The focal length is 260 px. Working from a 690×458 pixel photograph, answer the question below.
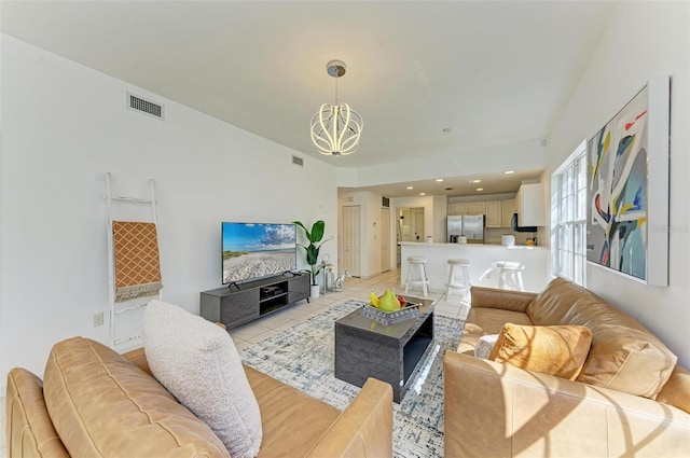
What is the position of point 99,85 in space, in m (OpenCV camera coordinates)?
(-2.32, -1.36, 2.48)

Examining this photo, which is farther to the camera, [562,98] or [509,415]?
[562,98]

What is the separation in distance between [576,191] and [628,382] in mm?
2522

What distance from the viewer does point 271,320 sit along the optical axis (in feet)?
11.7

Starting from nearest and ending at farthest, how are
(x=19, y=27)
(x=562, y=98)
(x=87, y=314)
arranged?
(x=19, y=27), (x=87, y=314), (x=562, y=98)

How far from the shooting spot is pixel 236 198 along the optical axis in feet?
12.2

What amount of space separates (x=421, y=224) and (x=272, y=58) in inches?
284

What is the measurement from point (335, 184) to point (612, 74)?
4.50m

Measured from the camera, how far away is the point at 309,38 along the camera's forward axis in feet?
6.53

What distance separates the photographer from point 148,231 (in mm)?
2678

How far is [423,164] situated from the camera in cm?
516

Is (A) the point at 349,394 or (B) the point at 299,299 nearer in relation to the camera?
(A) the point at 349,394

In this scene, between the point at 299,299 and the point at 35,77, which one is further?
the point at 299,299

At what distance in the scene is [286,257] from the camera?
423 cm

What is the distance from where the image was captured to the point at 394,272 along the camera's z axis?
7.59 m

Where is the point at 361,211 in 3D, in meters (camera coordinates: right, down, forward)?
(0.42, -0.43, 6.59)

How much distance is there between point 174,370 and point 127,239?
231cm

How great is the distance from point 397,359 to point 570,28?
106 inches

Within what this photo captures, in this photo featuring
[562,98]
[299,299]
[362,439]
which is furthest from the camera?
[299,299]

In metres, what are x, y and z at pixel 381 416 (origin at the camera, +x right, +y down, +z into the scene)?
(0.14, 0.72, 1.01)

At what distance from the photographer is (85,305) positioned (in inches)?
94.5

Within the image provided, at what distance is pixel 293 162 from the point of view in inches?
184

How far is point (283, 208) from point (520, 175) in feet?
13.9
